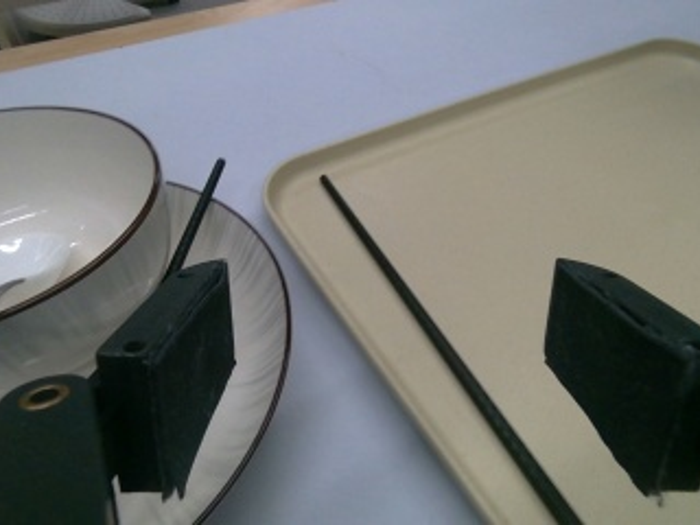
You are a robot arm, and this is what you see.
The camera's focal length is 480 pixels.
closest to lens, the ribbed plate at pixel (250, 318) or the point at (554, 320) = the point at (554, 320)
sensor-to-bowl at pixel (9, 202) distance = 7.5 inches
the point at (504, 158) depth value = 11.3 inches
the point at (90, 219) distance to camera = 7.9 inches
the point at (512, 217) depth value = 10.0 inches
